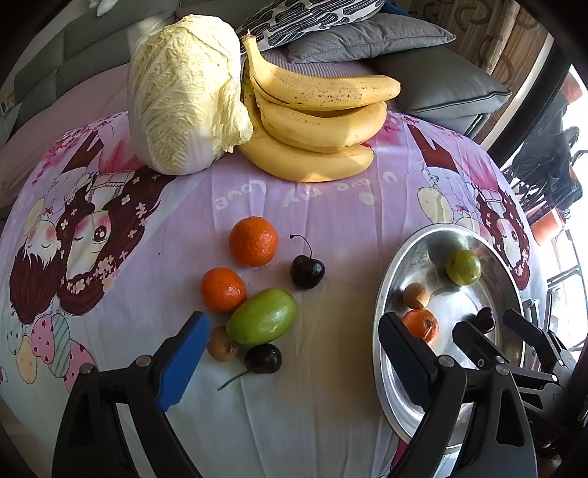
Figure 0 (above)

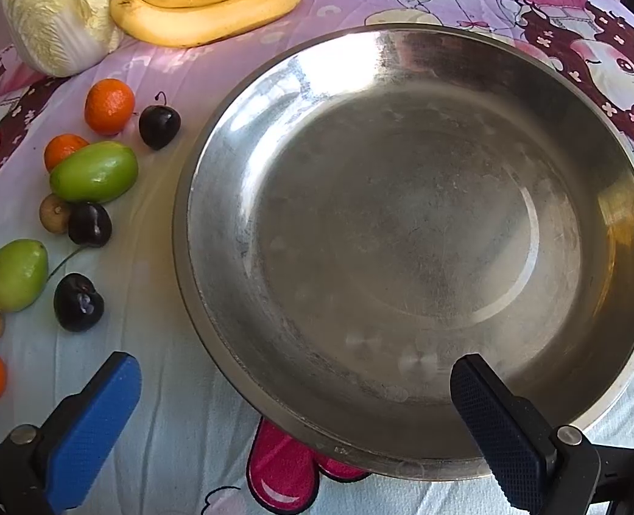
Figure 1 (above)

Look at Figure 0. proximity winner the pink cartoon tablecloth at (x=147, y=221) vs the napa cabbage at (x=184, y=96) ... The napa cabbage.
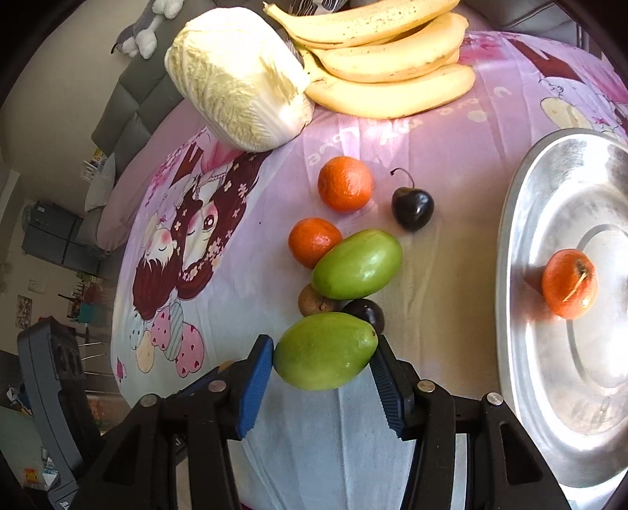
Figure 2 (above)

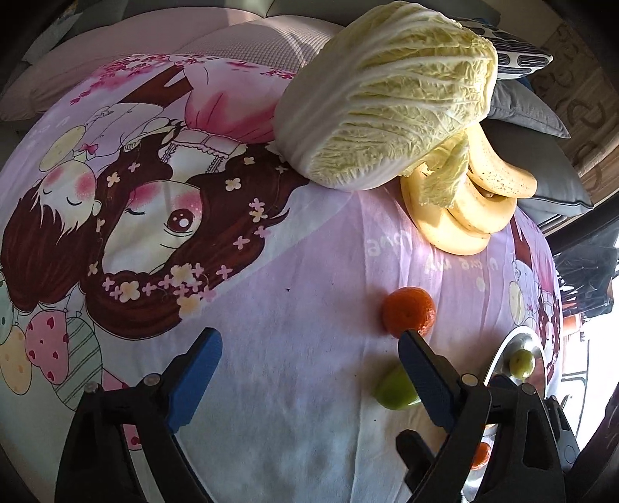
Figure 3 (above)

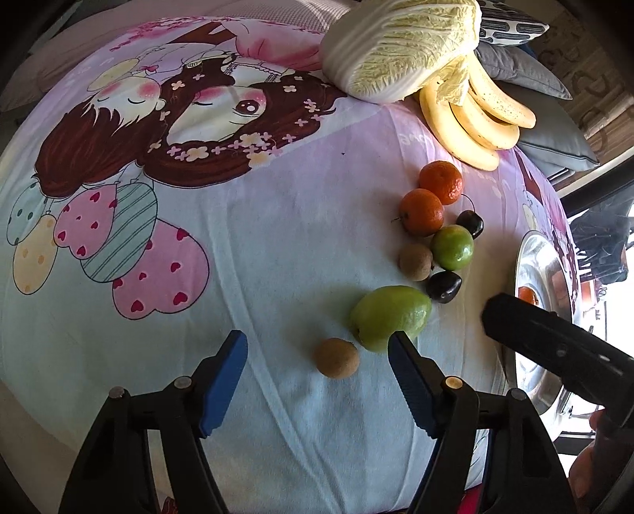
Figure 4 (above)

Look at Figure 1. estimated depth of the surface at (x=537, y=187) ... 175 mm.
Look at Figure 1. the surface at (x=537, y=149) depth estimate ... 184 mm.
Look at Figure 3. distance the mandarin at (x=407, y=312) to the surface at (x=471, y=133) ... 149 mm.
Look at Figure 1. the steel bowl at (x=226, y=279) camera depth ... 156 mm.
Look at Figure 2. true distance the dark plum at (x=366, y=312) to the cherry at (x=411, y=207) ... 68 mm.
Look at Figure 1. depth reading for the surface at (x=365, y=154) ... 196 mm.
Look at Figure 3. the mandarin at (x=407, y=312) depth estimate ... 149 mm.
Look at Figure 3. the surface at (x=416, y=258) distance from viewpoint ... 200 mm.
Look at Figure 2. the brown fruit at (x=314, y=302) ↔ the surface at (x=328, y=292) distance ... 17 mm.
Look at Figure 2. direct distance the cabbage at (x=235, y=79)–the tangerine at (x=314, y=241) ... 145 mm.
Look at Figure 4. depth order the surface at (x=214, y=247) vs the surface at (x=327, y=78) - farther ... The surface at (x=327, y=78).
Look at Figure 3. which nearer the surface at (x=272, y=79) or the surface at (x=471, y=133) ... The surface at (x=471, y=133).
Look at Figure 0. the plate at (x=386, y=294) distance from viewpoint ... 158 mm.
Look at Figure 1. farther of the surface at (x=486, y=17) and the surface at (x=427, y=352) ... The surface at (x=486, y=17).
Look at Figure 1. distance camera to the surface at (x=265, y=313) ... 160 mm.
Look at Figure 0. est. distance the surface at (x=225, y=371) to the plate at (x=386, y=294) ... 137 mm.
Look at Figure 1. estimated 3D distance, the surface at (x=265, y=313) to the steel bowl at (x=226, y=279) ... 23 mm.
